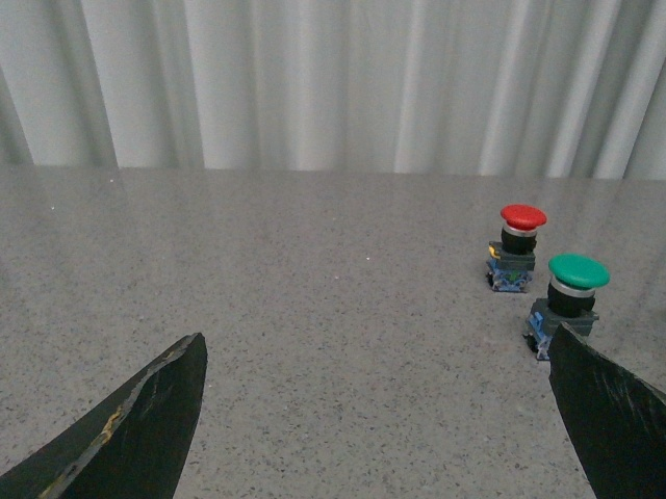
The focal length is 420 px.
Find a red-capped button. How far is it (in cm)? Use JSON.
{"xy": [523, 217], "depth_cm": 35.6}
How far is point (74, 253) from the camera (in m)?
0.447
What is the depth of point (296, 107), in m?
0.655
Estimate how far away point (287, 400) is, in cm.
27.5
